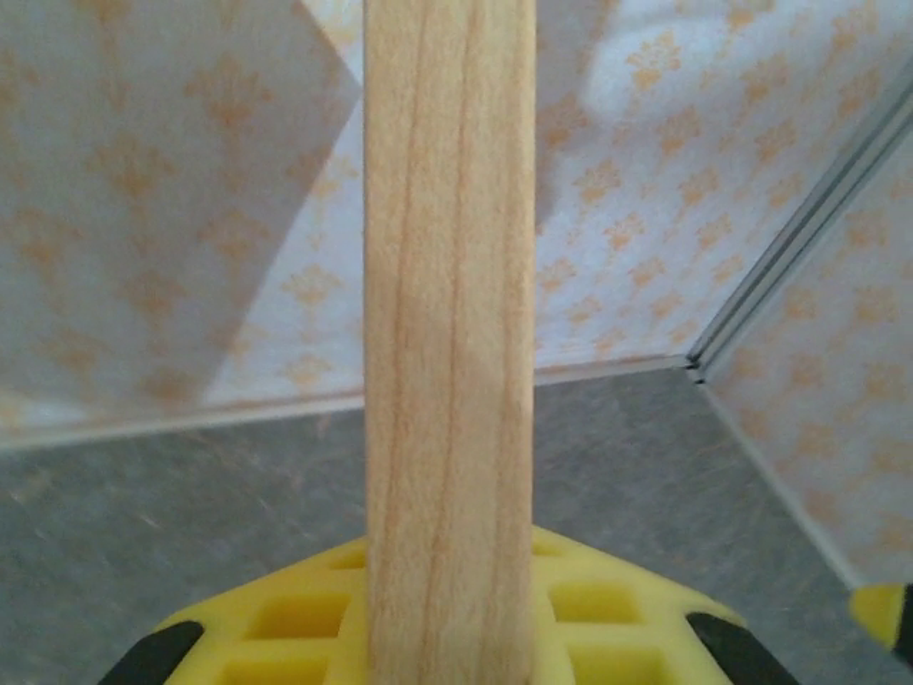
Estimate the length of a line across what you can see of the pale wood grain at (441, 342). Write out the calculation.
True size: about 1.7 cm
Endpoints: (365, 342), (534, 342)
Size in the image = 534 - 365 = 169 px
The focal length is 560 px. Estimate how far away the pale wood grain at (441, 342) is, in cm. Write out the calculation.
Depth = focal length * true size / size in the image = 560 * 1.7 / 169 = 5.6 cm
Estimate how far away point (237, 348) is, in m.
0.580
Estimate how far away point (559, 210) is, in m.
0.597
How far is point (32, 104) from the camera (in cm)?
37.2
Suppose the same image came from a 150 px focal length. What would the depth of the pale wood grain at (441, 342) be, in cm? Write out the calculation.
Depth = focal length * true size / size in the image = 150 * 1.7 / 169 = 1.5 cm
